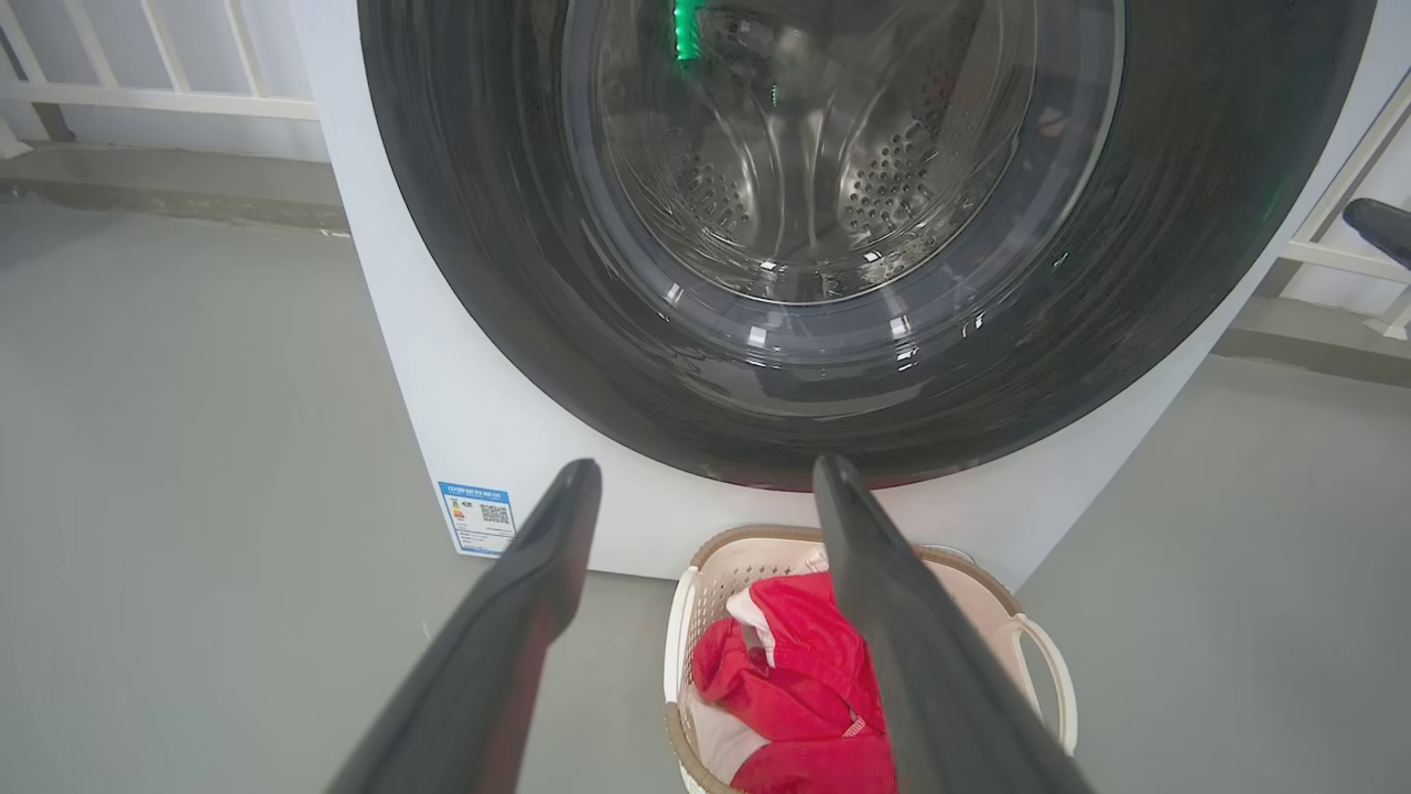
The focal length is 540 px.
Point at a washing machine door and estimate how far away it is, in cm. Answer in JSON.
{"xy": [474, 222], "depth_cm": 33.0}
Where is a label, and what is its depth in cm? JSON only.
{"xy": [477, 515], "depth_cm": 57.0}
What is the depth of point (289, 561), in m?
0.617
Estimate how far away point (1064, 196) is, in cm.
33.2
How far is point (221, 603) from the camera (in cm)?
56.9
